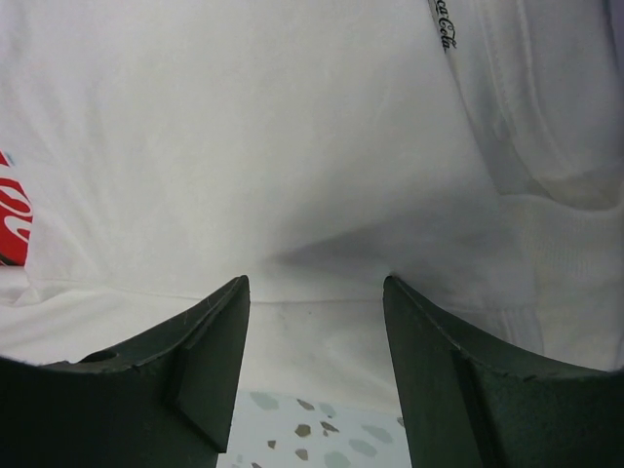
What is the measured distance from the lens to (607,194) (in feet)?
0.36

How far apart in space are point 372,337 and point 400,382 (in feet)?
0.16

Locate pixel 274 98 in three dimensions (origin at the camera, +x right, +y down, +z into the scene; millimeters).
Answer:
(-16, -50, 136)

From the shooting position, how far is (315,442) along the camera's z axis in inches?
8.69

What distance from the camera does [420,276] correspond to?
5.78 inches

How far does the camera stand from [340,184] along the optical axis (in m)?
0.14

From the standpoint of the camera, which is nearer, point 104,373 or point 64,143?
point 104,373

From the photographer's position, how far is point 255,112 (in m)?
0.14

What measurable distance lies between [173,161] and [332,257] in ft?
0.27

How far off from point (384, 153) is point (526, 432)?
9.6 centimetres

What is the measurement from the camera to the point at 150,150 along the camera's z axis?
0.17m

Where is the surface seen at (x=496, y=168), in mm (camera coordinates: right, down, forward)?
(55, -23, 120)

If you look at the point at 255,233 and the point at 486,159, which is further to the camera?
the point at 255,233

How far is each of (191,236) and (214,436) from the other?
4.12 inches

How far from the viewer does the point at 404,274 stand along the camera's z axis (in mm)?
150

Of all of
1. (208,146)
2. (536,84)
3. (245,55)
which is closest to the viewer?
(536,84)

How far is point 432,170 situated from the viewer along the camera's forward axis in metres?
0.13

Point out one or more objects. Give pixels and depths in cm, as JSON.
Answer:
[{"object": "hem", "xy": [312, 323], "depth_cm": 18.0}]
